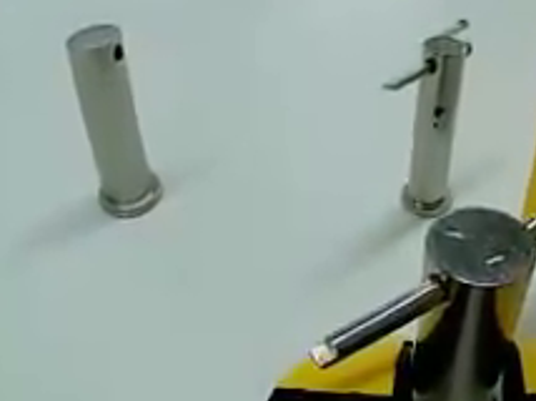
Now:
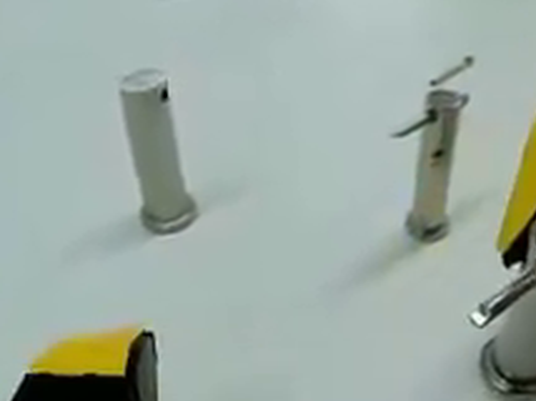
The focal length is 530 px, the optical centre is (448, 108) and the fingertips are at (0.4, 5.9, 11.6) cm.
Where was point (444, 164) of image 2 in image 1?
[446, 125]
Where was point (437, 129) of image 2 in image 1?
[436, 81]
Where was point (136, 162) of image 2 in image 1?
[90, 132]
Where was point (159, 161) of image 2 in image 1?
[115, 131]
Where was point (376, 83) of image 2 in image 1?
[361, 53]
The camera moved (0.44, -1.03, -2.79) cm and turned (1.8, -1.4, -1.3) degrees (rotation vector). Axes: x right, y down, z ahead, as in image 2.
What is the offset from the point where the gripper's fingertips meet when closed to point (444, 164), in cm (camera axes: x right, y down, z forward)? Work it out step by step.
In image 1: (446, 125)
Lens distortion: small
Corrected for the turn = (446, 125) rotated by (-1.8, 1.4, 1.3) degrees = (458, 142)
Shift in y = 142 − 164 = -22 px
Pixels from centre = 142 − 108 = 34 px
Depth = (focal length × move down − pixels from centre × move ahead) / shift = (530 × (-1.03) − 34 × (-2.79)) / (-22) = (-545.9 − (-94.86)) / (-22) = -451.04 / (-22) = 20.5 cm
Right of the camera = (x − centre x) × depth / focal length = (444 − 448) × 20.5 / 530 = -0.2 cm
Down from the camera = (y − centre y) × depth / focal length = (164 − 108) × 20.5 / 530 = 2.2 cm
Offset = (right, down, depth) − fingertips = (-0.2, 2.2, 20.5) − (0.4, 5.9, 11.6) = (-0.6, -3.7, 8.9) cm
Between the fingers? no
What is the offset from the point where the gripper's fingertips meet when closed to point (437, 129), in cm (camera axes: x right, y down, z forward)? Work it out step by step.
In image 1: (436, 81)
Lens distortion: small
Corrected for the turn = (436, 81) rotated by (-1.8, 1.4, 1.3) degrees = (449, 98)
Shift in y = 98 − 129 = -31 px
Pixels from centre = 98 − 108 = -10 px
Depth = (focal length × move down − pixels from centre × move ahead) / shift = (530 × (-1.03) − (-10) × (-2.79)) / (-31) = (-545.9 − 27.9) / (-31) = -573.8 / (-31) = 18.5 cm
Right of the camera = (x − centre x) × depth / focal length = (437 − 448) × 18.5 / 530 = -0.4 cm
Down from the camera = (y − centre y) × depth / focal length = (129 − 108) × 18.5 / 530 = 0.7 cm
Offset = (right, down, depth) − fingertips = (-0.4, 0.7, 18.5) − (0.4, 5.9, 11.6) = (-0.8, -5.2, 6.9) cm
Between the fingers? no
